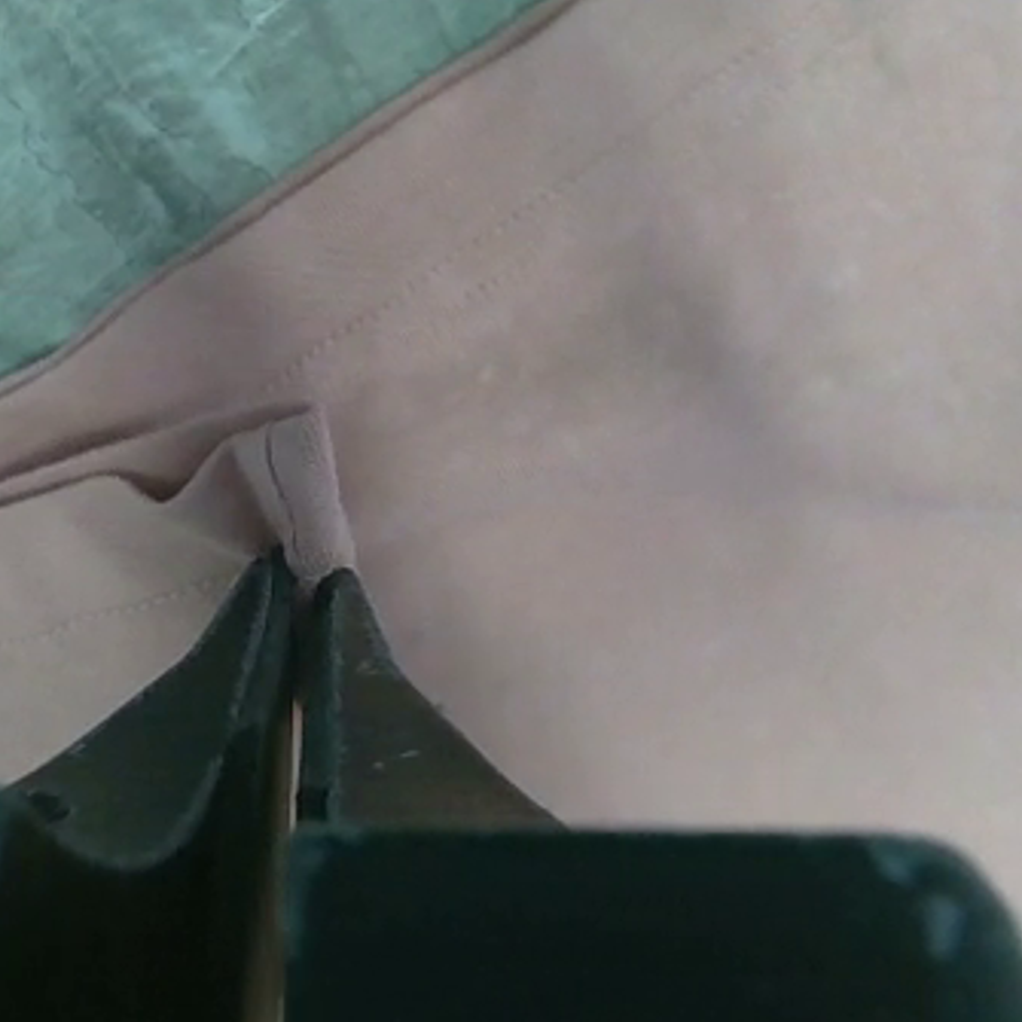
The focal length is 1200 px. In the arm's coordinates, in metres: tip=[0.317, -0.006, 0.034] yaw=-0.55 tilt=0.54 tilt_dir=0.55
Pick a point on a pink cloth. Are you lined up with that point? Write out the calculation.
Pink cloth: pixel (806, 364)
Going straight down, the gripper lands at: (276, 512)
Error right in the image ≈ 0.082 m
Error up in the image ≈ 0.015 m
Image right, in the arm's axes = (cos(yaw), sin(yaw)) = (cos(-0.55), sin(-0.55)) = (0.853, -0.523)
Image up, in the arm's axes = (-sin(yaw), cos(yaw)) = (0.523, 0.853)
Move = error right · image right + error up · image up = 0.082 · (0.853, -0.523) + 0.015 · (0.523, 0.853) = (0.078, -0.030) m
Target = tip + move = (0.317, -0.006) + (0.078, -0.030) = (0.395, -0.036) m
Length of the move = √(0.078² + (-0.030)²) = 0.084 m
Lined up (within 0.02 m)? 0.084 ≥ 0.02, so no
